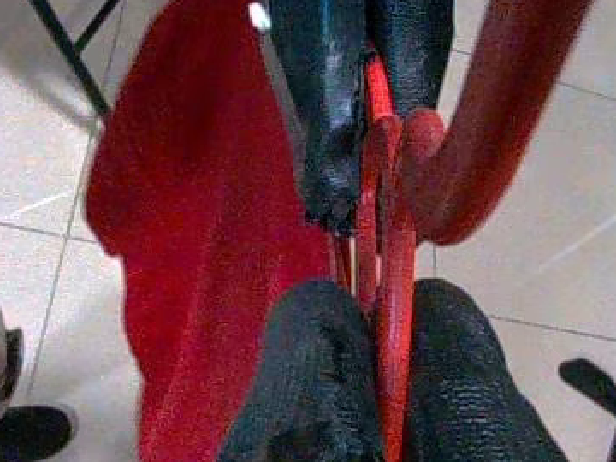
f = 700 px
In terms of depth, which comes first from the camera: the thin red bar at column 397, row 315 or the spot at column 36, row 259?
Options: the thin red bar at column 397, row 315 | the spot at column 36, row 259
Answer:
the thin red bar at column 397, row 315
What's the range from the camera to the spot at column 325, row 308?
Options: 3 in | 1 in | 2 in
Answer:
3 in
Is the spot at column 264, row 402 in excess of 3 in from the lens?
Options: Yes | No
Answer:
No
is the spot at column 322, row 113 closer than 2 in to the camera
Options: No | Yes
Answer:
No
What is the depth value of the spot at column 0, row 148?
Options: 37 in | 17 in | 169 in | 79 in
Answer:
37 in
